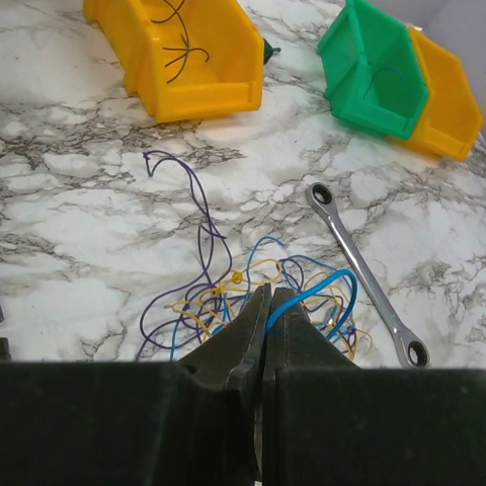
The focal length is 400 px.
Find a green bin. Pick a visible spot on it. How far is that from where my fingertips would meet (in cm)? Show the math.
Where the fingertips would meet: pixel (276, 297), depth ≈ 14.9 cm
Green bin: pixel (377, 88), depth ≈ 61.7 cm
Ahead = object depth - fingertip depth = 61.7 - 14.9 = 46.8 cm
Right of the fingertips ≈ 13.7 cm
Down from the fingertips ≈ -26.7 cm
Total distance = √(ahead² + right² + down²) = √(46.8² + 13.7² + (-26.7)²) = 55.6 cm
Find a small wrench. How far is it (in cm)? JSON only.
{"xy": [413, 353], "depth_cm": 42.7}
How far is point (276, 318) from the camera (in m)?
0.11
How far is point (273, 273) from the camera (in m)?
0.38
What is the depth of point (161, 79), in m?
0.33
